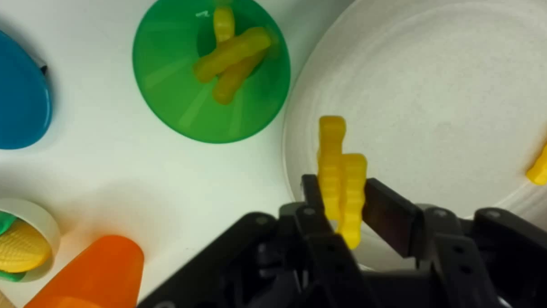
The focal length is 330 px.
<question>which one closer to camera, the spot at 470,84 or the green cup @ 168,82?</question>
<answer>green cup @ 168,82</answer>
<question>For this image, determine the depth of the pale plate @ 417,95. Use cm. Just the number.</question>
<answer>24.0</answer>
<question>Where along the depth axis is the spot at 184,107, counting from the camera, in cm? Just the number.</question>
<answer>18.8</answer>
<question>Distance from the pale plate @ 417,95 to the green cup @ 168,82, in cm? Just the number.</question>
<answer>17.2</answer>
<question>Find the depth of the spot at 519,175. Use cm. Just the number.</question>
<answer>26.6</answer>
